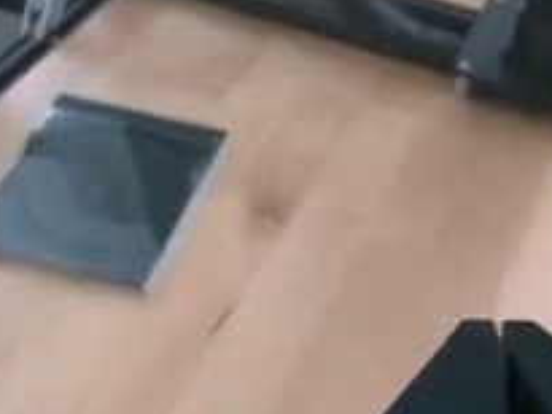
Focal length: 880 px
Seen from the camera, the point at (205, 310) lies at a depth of 517 mm.
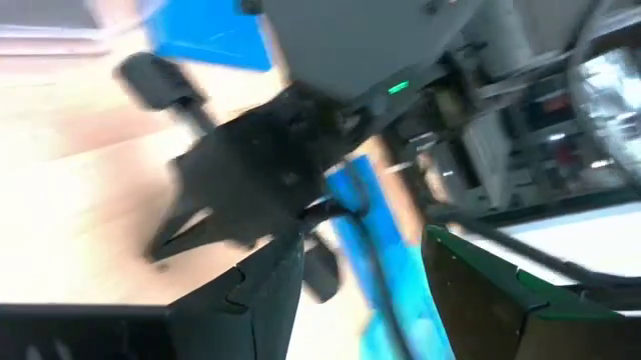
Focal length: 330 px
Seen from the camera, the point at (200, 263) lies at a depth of 254 mm.
